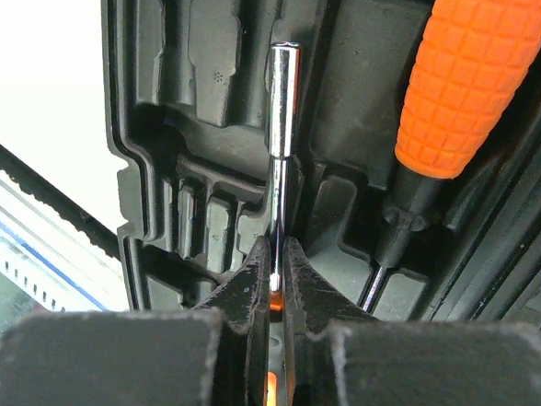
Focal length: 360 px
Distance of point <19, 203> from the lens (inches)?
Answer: 10.8 inches
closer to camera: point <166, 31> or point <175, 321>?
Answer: point <175, 321>
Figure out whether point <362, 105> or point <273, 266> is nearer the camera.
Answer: point <362, 105>
